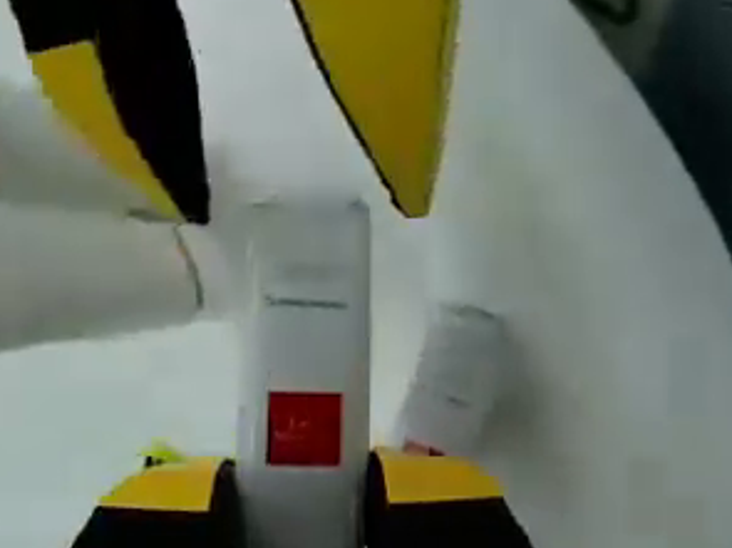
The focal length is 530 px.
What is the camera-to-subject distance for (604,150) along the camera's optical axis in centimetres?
17.4

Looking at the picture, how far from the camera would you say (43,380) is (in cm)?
28.1

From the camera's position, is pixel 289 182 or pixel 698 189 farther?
pixel 289 182

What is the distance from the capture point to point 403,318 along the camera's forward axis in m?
0.201

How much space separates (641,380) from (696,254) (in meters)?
0.048

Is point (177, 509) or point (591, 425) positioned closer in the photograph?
point (177, 509)

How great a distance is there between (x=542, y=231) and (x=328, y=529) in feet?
0.416

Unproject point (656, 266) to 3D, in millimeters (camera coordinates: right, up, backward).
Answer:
(105, 1, -167)

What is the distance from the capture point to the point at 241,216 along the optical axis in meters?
0.227

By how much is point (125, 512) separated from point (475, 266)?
0.146m

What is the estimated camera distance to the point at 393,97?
70 millimetres

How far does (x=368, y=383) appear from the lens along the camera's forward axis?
4.47 inches

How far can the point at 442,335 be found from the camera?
0.168 meters

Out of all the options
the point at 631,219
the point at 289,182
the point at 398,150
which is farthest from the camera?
the point at 289,182

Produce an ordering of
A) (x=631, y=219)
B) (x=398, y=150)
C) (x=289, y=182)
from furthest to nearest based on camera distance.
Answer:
1. (x=289, y=182)
2. (x=631, y=219)
3. (x=398, y=150)

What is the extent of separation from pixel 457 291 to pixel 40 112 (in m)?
0.160

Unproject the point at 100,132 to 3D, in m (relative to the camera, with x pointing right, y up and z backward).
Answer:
(-0.050, 0.027, -0.088)

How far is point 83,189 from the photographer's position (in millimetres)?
160

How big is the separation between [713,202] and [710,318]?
42 mm

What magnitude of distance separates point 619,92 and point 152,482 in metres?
0.189

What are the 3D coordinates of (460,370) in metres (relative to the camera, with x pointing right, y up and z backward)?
(0.031, -0.031, -0.165)

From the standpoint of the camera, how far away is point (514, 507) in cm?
18.4

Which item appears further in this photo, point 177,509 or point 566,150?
point 566,150
